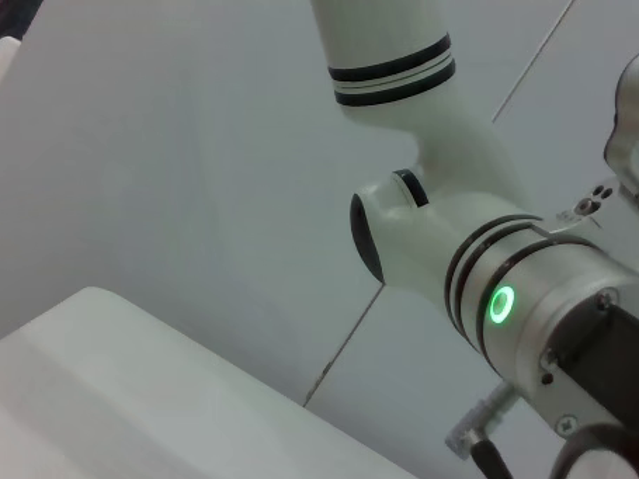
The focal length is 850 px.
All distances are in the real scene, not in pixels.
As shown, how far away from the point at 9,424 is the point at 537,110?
461 mm

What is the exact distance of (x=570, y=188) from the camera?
70.2cm

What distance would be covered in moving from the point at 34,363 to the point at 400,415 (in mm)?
333

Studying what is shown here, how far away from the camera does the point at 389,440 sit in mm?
759

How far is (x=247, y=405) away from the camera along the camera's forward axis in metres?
0.678

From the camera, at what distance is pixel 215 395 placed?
0.665 m

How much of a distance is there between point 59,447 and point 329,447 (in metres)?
0.255

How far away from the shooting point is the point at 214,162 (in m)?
0.741

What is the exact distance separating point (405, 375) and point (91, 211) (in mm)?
314

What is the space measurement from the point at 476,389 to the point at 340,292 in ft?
0.482

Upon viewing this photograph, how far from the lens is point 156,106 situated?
741 mm

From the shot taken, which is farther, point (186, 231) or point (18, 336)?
point (186, 231)

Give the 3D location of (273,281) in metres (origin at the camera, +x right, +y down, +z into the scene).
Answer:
(-0.041, 0.037, 0.750)

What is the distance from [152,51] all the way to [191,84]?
4.3cm

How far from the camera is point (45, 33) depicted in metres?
0.748

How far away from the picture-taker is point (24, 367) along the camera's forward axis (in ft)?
1.789

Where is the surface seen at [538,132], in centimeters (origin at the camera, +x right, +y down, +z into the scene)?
(18.0, -8.8, 69.7)

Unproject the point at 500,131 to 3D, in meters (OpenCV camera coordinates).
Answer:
(0.150, -0.089, 0.701)

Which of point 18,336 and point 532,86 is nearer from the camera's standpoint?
point 18,336

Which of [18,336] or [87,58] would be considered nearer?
[18,336]

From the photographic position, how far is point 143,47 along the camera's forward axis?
73.5 centimetres
